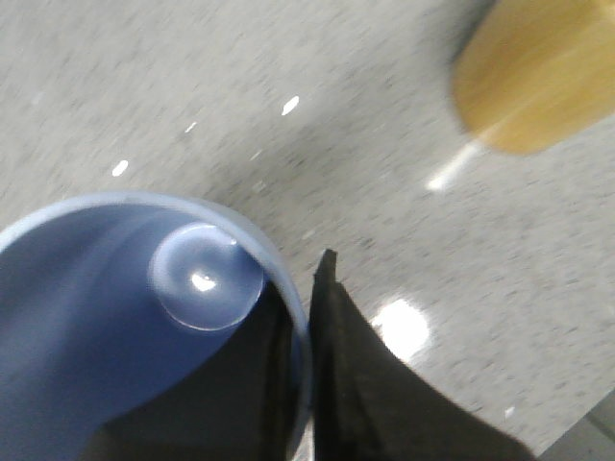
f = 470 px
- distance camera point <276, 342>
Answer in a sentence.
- It's roughly 3.5 in from the lens.
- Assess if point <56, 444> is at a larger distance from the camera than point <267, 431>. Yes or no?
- yes
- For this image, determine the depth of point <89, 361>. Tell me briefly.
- Close to 5.5 in.
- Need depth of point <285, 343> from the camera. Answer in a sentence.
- It's roughly 3.8 in from the lens.
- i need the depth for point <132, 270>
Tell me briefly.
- Around 6.6 in.
